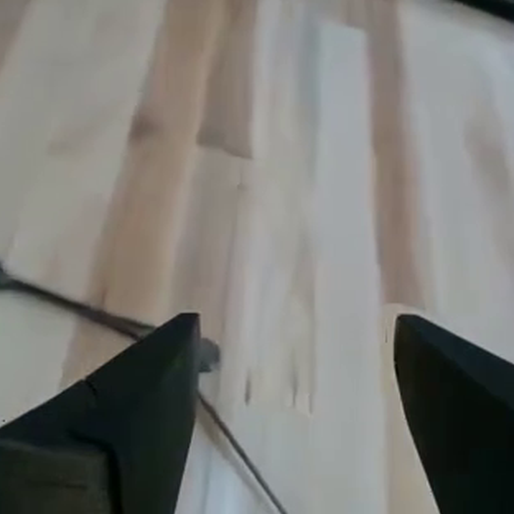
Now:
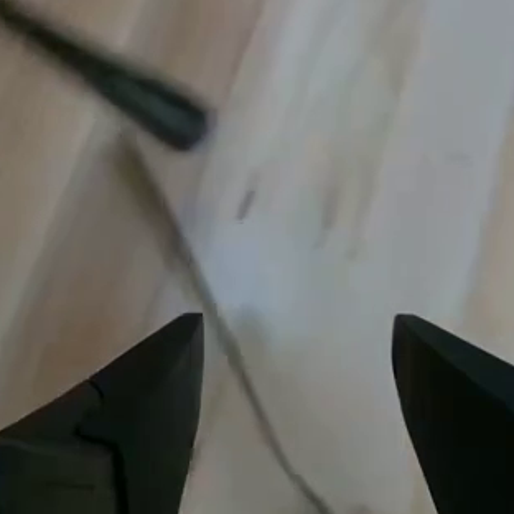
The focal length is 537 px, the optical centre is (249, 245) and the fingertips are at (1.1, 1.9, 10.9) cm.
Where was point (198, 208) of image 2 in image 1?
[221, 400]
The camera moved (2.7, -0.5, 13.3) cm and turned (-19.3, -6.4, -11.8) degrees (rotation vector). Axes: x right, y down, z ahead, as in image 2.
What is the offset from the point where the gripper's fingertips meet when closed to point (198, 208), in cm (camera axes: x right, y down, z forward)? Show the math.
In image 1: (221, 400)
Lens distortion: small
Without the rotation = (221, 400) rotated by (19.3, 6.4, 11.8) degrees = (269, 213)
Shift in x = 269 - 198 = 71 px
Pixels from centre = 269 - 249 = 20 px
Depth = (focal length · move right - pixels from centre · move ahead) / shift = (537 · 2.7 - 20 · 13.3) / 71 = (1449.9 - 266) / 71 = 1183.9 / 71 = 16.7 cm
Right of the camera = (x - centre x) · depth / focal length = (198 - 249) · 16.7 / 537 = -1.6 cm
Down from the camera = (y - centre y) · depth / focal length = (208 - 245) · 16.7 / 537 = -1.2 cm
From the fingertips = (right, down, depth) - fingertips = (-1.6, -1.2, 16.7) - (1.1, 1.9, 10.9) = (-2.7, -3.1, 5.8) cm
Would the fingertips close on that exact spot? no
